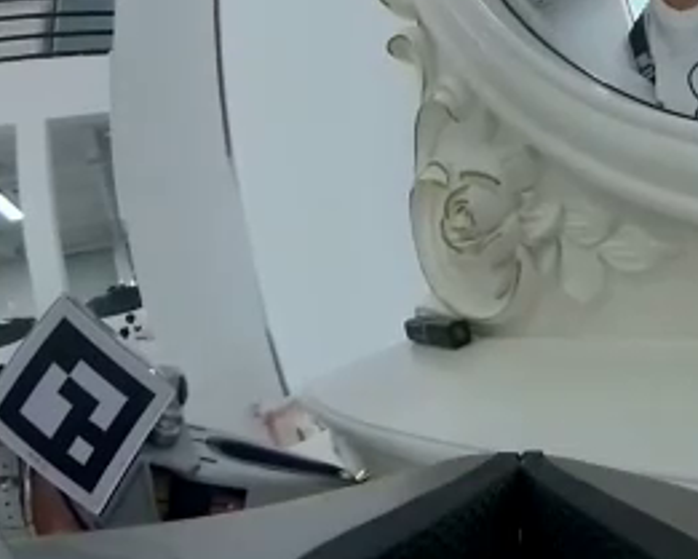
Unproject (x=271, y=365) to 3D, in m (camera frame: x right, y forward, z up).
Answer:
(-0.184, 0.998, -0.197)

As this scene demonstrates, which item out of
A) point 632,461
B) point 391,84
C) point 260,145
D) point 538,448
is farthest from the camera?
point 260,145

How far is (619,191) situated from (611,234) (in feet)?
0.100

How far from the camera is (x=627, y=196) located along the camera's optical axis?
16.5 centimetres

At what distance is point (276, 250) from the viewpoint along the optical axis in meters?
0.809

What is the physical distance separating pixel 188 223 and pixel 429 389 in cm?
82.3

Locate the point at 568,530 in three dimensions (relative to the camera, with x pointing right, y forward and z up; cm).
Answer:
(4.4, 7.5, -6.0)

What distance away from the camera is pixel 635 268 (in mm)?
180

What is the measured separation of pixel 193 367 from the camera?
925mm

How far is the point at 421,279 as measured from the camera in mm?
384

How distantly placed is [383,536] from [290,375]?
905 mm

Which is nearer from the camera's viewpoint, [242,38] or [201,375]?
[242,38]

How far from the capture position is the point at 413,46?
0.292 metres

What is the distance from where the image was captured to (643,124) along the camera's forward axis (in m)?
0.146

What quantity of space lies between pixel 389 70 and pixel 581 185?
25.6 cm

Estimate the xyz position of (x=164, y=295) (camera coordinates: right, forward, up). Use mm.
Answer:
(-394, 910, -36)

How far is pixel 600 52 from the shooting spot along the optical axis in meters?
0.175

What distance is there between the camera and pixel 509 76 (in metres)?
0.208

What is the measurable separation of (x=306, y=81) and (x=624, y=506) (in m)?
0.593

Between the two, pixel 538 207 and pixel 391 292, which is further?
pixel 391 292

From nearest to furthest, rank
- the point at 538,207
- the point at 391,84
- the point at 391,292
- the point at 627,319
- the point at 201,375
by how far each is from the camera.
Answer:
1. the point at 627,319
2. the point at 538,207
3. the point at 391,84
4. the point at 391,292
5. the point at 201,375

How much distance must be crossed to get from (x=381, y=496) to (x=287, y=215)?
2.137 ft
